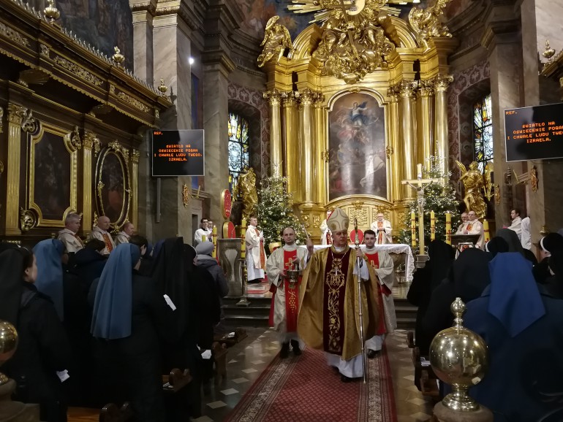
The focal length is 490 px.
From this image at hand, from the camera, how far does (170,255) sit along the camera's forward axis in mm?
4148

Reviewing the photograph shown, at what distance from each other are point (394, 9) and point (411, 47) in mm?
1557

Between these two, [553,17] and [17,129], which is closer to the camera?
[17,129]

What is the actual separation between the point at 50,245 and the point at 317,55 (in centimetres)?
1501

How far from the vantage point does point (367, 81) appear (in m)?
18.8

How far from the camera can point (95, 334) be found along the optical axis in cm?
334

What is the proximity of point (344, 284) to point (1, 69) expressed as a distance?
566cm

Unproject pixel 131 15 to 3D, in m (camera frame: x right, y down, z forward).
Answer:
(-3.61, -4.73, 11.83)

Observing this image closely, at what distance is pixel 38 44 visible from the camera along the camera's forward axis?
24.0 ft

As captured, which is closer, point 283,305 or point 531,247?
point 283,305

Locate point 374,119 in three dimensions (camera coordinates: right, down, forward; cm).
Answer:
(357, -352, 1875)

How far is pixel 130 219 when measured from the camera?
10.8 m

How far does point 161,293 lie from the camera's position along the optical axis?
3.66 meters

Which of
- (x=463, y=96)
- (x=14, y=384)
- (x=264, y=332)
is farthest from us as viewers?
(x=463, y=96)

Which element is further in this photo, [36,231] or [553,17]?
[553,17]

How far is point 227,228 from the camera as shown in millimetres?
14555

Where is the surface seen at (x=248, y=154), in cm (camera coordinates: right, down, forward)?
(-128, -218, 1880)

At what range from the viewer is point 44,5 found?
26.6 ft

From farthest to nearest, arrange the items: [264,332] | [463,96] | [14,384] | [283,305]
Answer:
[463,96], [264,332], [283,305], [14,384]

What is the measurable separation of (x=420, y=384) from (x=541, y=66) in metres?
8.17

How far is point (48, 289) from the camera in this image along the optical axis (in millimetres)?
3521

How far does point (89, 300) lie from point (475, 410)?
2932 mm

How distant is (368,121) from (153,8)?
9.51 m
